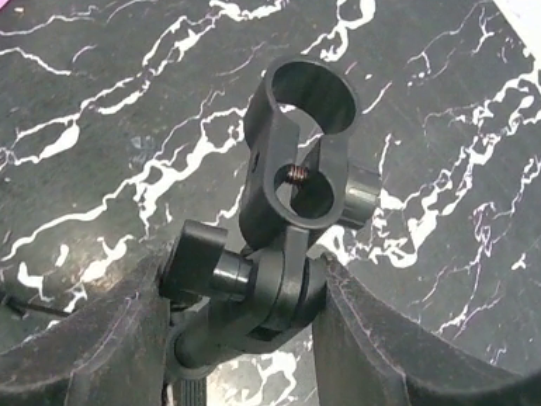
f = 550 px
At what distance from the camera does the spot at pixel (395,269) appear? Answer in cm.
36.9 centimeters.
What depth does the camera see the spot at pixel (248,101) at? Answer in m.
0.352 meters.
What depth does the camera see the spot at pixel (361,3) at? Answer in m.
0.397 meters.
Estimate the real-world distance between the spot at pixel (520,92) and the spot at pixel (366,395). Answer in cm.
41.9 centimeters.
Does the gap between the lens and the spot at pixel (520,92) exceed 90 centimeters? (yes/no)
No.
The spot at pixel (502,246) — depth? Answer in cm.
40.3 centimeters.
